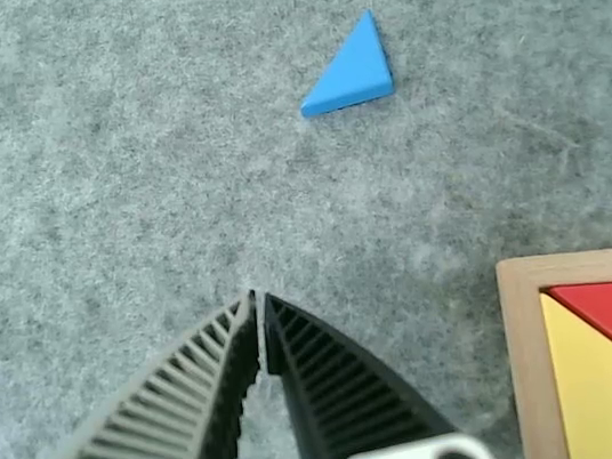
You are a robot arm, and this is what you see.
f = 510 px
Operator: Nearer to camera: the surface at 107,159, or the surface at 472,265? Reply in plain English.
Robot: It looks like the surface at 472,265 is nearer.
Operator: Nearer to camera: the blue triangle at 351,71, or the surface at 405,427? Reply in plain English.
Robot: It looks like the surface at 405,427 is nearer.
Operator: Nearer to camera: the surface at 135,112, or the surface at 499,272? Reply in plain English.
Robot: It looks like the surface at 499,272 is nearer.
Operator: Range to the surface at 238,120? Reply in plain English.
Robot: Close to 19.1 centimeters.
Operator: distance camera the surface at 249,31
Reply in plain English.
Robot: 19.9 centimeters from the camera.
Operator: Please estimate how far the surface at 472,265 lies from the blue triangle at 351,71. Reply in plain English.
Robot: The distance is about 7.9 centimeters.
